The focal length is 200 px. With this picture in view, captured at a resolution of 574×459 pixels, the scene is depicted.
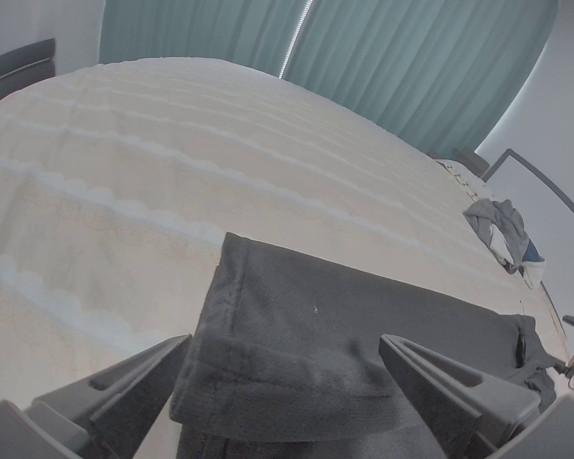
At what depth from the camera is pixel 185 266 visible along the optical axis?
0.361ft

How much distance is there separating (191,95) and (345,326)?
0.421m

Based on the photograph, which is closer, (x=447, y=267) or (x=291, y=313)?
(x=291, y=313)

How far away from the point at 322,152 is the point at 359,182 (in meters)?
0.076

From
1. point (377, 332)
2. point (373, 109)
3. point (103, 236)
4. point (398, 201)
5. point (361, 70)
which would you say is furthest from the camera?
point (373, 109)

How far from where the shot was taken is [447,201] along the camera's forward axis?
0.500m

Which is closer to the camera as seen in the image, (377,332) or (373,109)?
(377,332)

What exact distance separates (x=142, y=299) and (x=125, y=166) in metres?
0.124

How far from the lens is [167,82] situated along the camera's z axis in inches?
13.35

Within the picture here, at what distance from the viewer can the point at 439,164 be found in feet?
3.714

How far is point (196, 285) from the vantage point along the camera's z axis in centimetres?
10.5

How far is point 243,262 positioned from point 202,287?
0.101ft

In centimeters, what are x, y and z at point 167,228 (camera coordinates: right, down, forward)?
(-7.9, -0.2, 12.2)

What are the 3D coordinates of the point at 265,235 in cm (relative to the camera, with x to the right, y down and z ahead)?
(-1.6, 0.5, 15.0)

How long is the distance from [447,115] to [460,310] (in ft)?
5.802

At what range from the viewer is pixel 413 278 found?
18.4 cm

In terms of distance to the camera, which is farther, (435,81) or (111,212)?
(435,81)

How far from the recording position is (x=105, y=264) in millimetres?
89

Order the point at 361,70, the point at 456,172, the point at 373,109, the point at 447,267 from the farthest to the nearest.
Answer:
the point at 373,109 → the point at 361,70 → the point at 456,172 → the point at 447,267

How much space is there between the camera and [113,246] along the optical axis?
9.8 cm

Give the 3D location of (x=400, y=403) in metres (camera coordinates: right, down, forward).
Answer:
(0.072, 0.108, 0.091)

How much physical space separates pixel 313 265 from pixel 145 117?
0.270 metres

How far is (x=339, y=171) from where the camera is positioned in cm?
28.9
